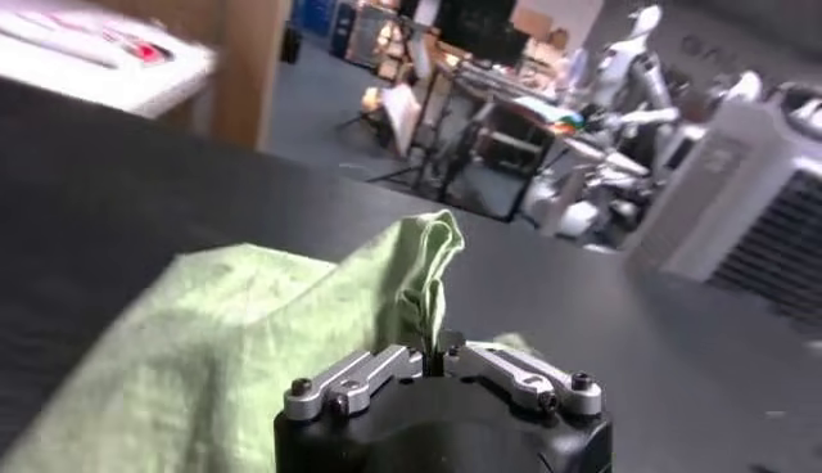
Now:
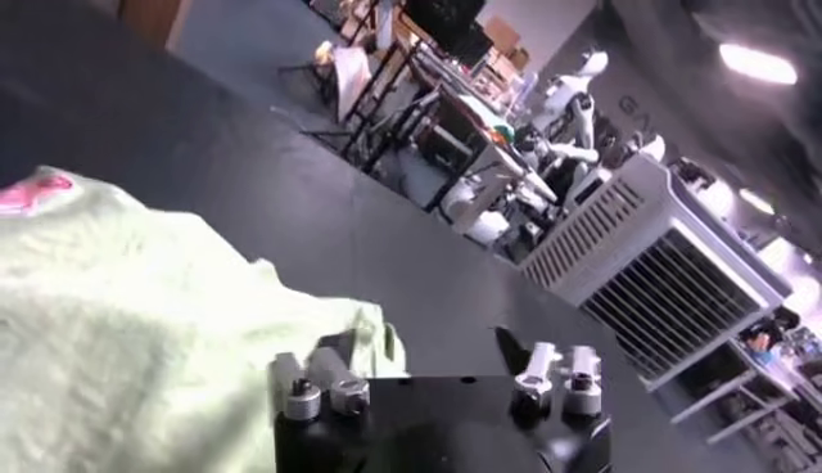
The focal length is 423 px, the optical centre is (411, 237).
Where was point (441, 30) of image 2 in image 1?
[477, 43]
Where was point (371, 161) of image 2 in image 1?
[443, 187]
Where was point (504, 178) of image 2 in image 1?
[585, 167]
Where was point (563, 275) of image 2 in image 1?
[678, 251]
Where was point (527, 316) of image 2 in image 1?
[666, 310]
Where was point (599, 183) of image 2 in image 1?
[690, 142]
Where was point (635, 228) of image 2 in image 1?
[751, 180]
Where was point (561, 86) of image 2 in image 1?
[616, 55]
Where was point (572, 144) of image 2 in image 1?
[642, 109]
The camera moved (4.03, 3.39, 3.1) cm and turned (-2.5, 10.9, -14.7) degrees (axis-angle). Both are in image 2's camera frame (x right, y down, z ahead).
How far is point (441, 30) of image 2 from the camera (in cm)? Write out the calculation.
In image 1: (477, 43)
Lens distortion: small
Without the rotation = (477, 43) rotated by (2.5, -10.9, 14.7) degrees = (447, 38)
Parallax in y = 38 − 30 = 8 px, too small to triangulate
Depth ≈ 206.7 cm
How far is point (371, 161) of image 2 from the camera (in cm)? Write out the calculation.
In image 1: (443, 187)
Lens distortion: small
Without the rotation = (443, 187) rotated by (2.5, -10.9, 14.7) degrees = (377, 168)
Parallax in y = 168 − 161 = 7 px, too small to triangulate
Depth ≈ 239.5 cm
